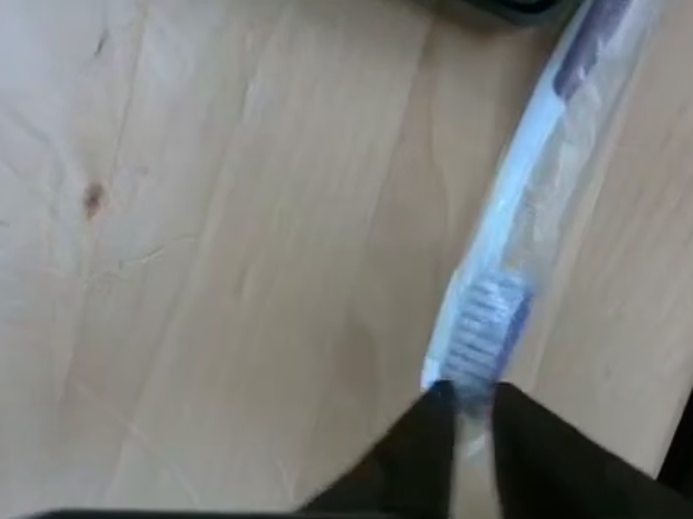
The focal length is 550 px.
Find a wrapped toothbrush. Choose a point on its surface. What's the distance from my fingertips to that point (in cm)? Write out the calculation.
Where the fingertips would meet: at (469, 405), depth ≈ 11.0 cm
Wrapped toothbrush: at (502, 304), depth ≈ 11.6 cm
Ahead = object depth - fingertip depth = 11.6 - 11.0 = 0.6 cm
Right of the fingertips ≈ 0.8 cm
Down from the fingertips ≈ -2.0 cm
Distance = √(ahead² + right² + down²) = √(0.6² + 0.8² + (-2.0)²) = 2.2 cm
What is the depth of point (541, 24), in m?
0.105
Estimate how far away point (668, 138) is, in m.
0.128
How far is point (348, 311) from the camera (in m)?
0.116
